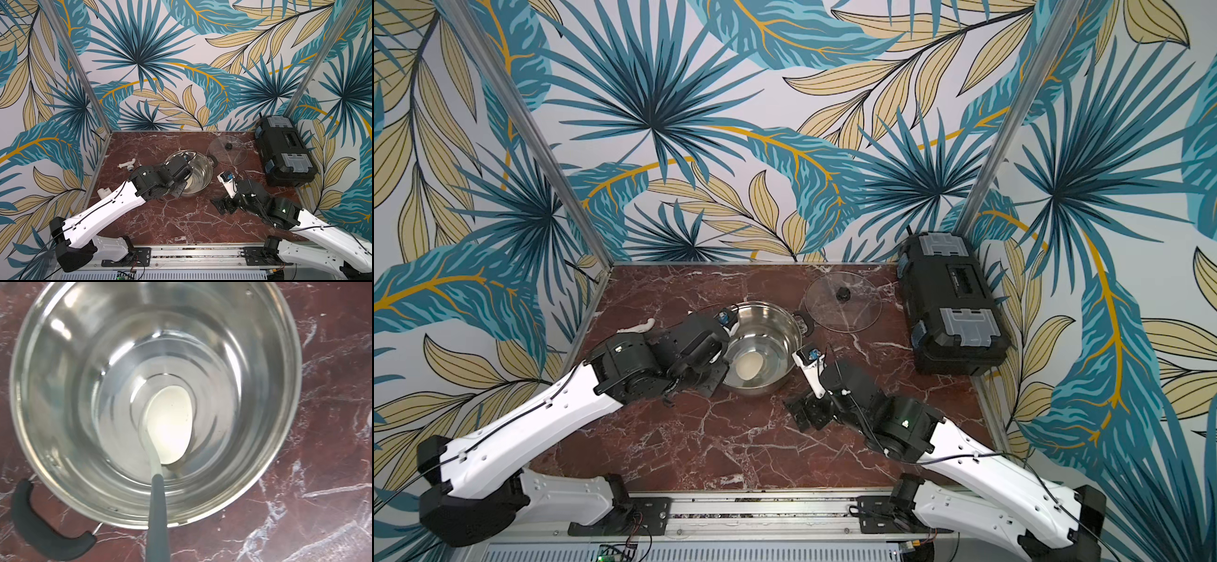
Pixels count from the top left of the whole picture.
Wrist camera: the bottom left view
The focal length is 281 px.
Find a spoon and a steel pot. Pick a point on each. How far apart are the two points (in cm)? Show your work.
Spoon: at (169, 424), depth ≈ 29.6 cm
Steel pot: at (56, 329), depth ≈ 29.2 cm
Gap across the image ≈ 14.9 cm
Depth gap = 29.6 - 29.2 = 0.4 cm
Total distance = √(gap across the image² + depth gap²) = √(14.9² + 0.4²) = 14.9 cm
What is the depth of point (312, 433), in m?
0.333
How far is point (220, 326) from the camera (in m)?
0.321
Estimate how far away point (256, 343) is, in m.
0.283
